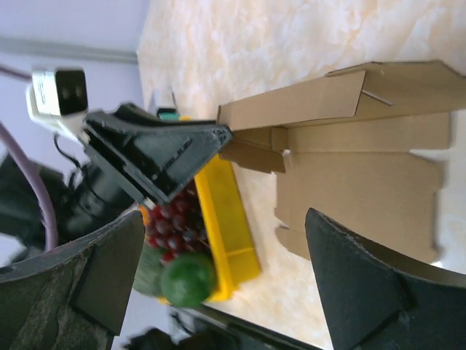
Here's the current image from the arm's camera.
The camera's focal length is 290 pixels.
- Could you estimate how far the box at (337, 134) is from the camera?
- About 24.4cm from the camera.
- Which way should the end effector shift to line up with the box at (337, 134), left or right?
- My answer: right.
